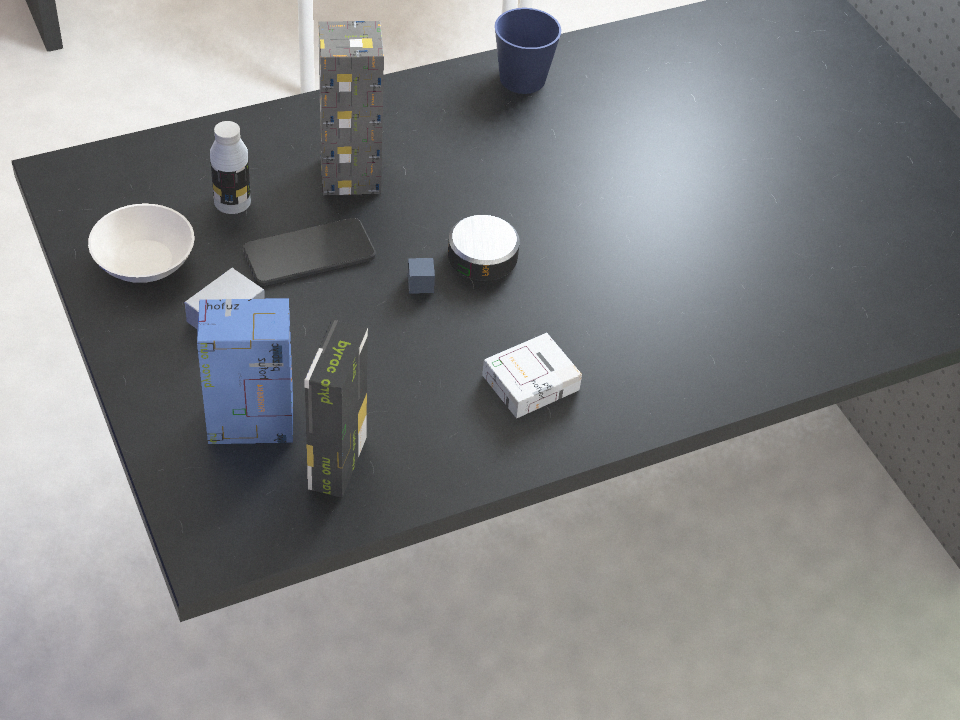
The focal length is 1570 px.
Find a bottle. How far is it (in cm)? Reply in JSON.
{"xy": [230, 169], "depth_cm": 187.3}
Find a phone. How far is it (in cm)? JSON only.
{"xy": [308, 251], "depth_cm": 188.2}
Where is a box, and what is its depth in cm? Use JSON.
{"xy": [531, 375], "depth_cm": 174.9}
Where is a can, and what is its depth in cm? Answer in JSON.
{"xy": [483, 247], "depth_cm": 186.8}
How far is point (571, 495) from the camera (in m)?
2.484
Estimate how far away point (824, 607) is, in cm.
237.6
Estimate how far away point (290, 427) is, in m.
1.682
